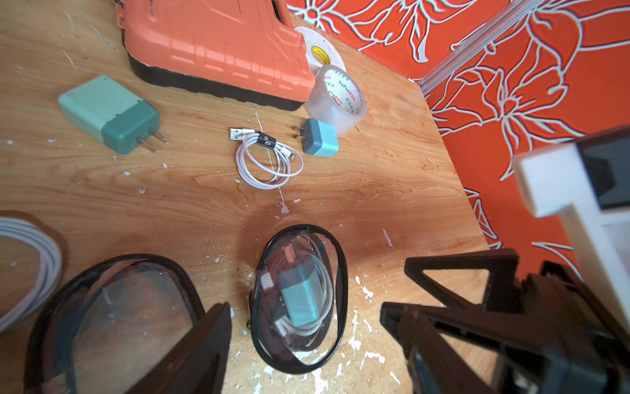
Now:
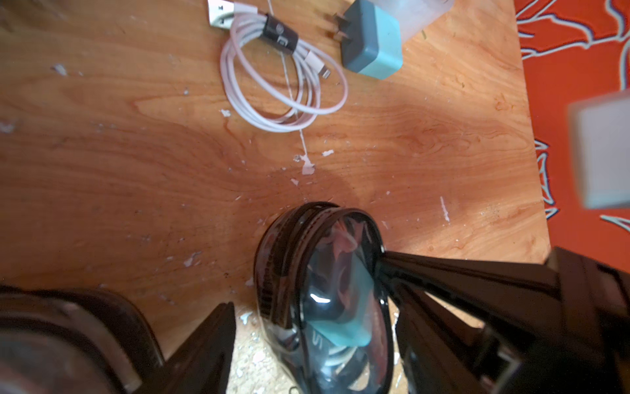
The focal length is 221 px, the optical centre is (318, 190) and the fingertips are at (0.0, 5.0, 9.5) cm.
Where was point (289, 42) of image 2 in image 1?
[271, 143]
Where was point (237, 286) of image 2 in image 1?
[243, 276]
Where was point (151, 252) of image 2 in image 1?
[198, 253]
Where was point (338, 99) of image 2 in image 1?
[299, 168]
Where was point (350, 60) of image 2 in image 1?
[307, 149]
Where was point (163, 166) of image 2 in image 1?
[206, 208]
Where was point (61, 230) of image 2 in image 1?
[159, 238]
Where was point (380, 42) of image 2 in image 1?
[323, 138]
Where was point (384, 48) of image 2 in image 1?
[326, 141]
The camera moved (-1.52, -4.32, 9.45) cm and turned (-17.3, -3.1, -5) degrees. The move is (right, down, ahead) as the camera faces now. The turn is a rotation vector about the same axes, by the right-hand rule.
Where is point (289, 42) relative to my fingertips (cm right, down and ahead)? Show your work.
Same point in image 1: (271, 143)
Lens distortion: small, but non-square pixels can throw off triangulation
Depth by eye ≈ 13.8 cm
Right of the camera ≈ -1.8 cm
Down from the camera ≈ -8.7 cm
Offset = (right, down, depth) − fingertips = (-1.8, -8.7, 13.8) − (0.0, 5.0, 9.5) = (-1.8, -13.7, 4.3) cm
If I closed now, would that point be between the fingertips? no
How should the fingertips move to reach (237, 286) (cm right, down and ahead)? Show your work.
Same point in image 1: (243, 276)
Lens distortion: small
Corrected for the turn = (243, 276) rotated by (17.3, 3.1, 5) degrees = (256, 199)
Disparity in y = 199 − 286 = -87 px
Pixels from centre = 199 − 190 = 9 px
Depth = (focal length × move down − pixels from centre × move ahead) ÷ disparity = (221 × (-4.32) − 9 × 9.45) ÷ (-87) = (-954.72 − 85.05) ÷ (-87) = -1039.77 ÷ (-87) = 12.0 cm
Right of the camera ≈ -4.4 cm
Down from the camera ≈ 4.9 cm
Offset = (right, down, depth) − fingertips = (-4.4, 4.9, 12.0) − (0.0, 5.0, 9.5) = (-4.4, -0.1, 2.5) cm
If I closed now, would that point be between the fingertips? no
